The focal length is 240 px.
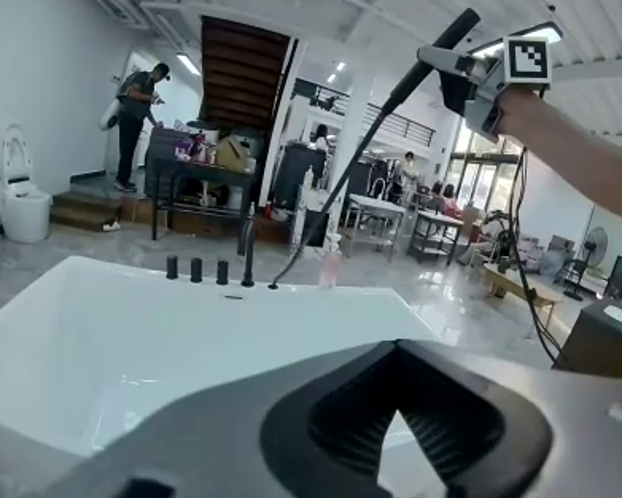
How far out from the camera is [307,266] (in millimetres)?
2793

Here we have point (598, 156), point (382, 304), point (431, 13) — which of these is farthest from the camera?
point (431, 13)

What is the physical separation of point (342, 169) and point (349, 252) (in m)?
1.185

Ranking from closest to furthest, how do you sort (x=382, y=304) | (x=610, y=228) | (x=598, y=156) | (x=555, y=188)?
(x=598, y=156) → (x=382, y=304) → (x=610, y=228) → (x=555, y=188)

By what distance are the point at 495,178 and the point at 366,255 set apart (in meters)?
4.166

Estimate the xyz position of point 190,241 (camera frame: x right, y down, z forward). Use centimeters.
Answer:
(-140.6, -7.5, 283.8)

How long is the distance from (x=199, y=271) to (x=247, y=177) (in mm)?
1789

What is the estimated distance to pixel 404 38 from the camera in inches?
85.27

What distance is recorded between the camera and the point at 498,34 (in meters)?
1.348

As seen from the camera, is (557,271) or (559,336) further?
(557,271)

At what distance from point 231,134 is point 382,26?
272.3 cm

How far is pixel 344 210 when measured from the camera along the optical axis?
3.724 m

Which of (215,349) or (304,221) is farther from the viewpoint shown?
(304,221)

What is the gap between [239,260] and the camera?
2635 mm

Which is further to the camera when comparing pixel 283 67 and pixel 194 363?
pixel 283 67

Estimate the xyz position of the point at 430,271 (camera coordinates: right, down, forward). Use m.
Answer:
(1.741, 0.362, 3.270)

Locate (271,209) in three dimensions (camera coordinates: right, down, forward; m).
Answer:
(-0.538, -0.522, 3.281)

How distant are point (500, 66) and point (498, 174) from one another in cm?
619.4

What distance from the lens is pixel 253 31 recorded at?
2704 mm

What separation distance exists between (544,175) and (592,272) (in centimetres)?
273.7

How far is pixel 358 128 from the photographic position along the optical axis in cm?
294.1

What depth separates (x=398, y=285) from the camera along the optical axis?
8.807 ft

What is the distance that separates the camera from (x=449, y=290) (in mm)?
2710
